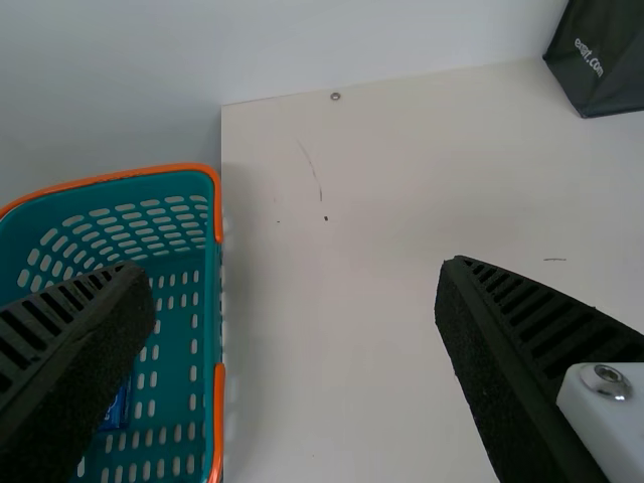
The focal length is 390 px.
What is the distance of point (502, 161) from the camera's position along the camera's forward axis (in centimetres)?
49.0

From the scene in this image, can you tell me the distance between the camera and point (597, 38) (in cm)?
45.9

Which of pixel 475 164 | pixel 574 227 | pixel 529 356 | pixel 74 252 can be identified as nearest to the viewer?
pixel 529 356

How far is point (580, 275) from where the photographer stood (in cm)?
41.3

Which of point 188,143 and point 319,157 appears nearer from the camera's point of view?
point 319,157

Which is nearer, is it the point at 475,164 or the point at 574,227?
the point at 574,227

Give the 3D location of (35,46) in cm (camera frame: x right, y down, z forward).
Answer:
(-34.5, -22.7, 46.8)

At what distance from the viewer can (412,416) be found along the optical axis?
0.36 meters

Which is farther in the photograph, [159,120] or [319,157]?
[159,120]

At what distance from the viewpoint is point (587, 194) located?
0.46 m

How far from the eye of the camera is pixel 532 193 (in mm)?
465

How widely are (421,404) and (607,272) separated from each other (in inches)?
9.65

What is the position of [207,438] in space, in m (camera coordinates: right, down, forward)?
(-0.092, 0.163, 0.313)

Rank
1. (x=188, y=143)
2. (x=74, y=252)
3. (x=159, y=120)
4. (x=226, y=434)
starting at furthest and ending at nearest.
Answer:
1. (x=188, y=143)
2. (x=159, y=120)
3. (x=74, y=252)
4. (x=226, y=434)

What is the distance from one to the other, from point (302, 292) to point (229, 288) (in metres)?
0.08

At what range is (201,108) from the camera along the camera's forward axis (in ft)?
1.90

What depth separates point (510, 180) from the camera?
1.561 feet

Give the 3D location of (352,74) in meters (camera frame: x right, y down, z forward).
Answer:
(0.044, -0.230, 0.562)

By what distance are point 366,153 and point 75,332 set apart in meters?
0.46

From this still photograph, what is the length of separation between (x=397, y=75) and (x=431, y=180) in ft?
0.62

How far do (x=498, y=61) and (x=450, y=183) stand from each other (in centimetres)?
23.5

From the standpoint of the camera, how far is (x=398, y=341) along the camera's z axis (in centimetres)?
39.6

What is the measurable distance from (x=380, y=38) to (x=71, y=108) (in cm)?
44.0
